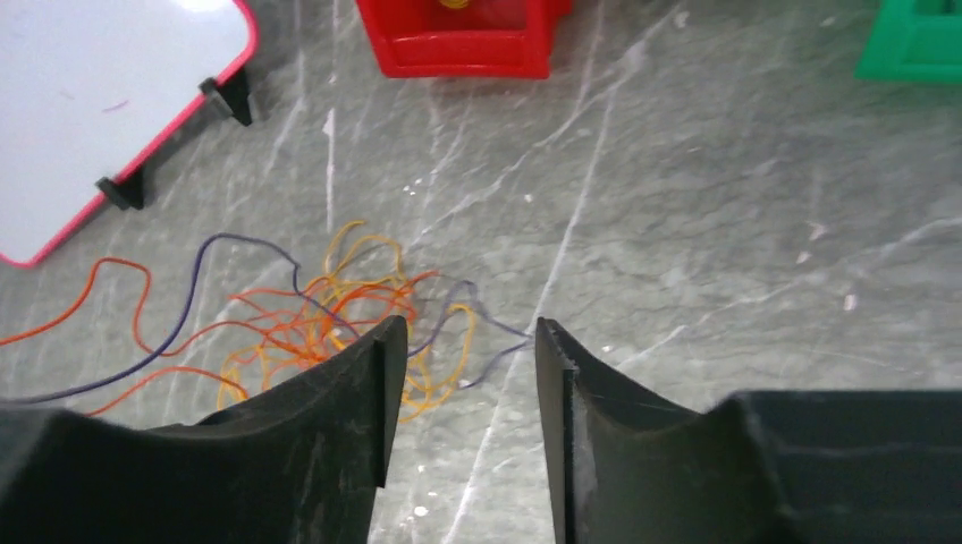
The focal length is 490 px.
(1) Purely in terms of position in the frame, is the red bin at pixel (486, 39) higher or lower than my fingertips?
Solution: Higher.
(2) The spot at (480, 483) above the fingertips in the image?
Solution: No.
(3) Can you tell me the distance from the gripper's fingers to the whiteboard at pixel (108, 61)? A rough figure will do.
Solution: Roughly 42 cm.
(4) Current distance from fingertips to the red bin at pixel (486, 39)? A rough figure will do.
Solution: Roughly 21 cm.
